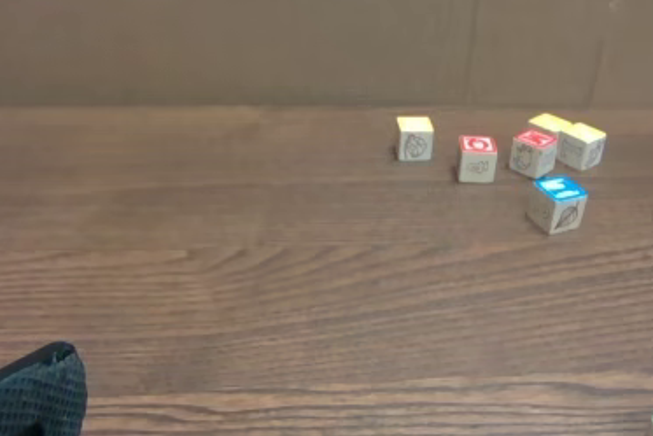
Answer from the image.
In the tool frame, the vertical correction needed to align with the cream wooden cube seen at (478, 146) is 4.6 inches down.
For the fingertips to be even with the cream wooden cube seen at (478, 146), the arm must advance 14.5 inches.
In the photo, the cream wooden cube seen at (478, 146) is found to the right of the gripper.
